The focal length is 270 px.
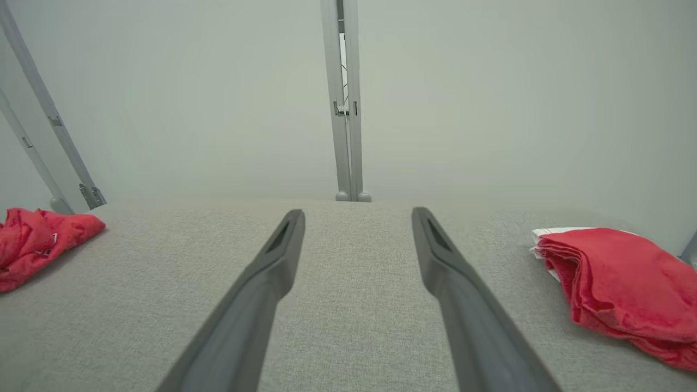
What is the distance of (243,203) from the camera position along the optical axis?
1.714ft

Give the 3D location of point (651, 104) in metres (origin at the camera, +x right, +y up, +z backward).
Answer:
(0.668, 0.202, -0.563)

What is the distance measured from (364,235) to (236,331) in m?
0.341

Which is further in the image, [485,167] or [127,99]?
[127,99]

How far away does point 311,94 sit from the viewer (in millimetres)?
698

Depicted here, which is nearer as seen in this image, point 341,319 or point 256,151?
point 341,319

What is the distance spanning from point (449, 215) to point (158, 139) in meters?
0.908

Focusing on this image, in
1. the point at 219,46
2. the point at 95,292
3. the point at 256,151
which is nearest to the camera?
the point at 95,292

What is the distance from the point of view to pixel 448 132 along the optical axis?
2.218 ft

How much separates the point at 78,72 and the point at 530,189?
1.374 meters

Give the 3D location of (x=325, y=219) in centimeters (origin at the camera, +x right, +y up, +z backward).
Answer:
(-3.9, -4.0, -45.0)

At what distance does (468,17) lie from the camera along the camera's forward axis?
56.1 cm

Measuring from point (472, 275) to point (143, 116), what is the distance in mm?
1047

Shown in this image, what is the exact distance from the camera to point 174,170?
0.900 m

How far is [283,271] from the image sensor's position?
0.083 m

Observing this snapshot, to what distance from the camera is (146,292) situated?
0.322 metres

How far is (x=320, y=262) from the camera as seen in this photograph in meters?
0.350

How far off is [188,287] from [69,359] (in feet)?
0.403

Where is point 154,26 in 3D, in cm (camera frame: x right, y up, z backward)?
(-51.5, 44.7, -69.0)

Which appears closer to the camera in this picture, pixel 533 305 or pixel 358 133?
pixel 533 305

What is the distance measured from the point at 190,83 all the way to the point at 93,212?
415 mm

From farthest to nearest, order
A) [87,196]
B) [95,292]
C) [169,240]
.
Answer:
[87,196]
[169,240]
[95,292]

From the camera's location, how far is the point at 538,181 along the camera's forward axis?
68.9cm
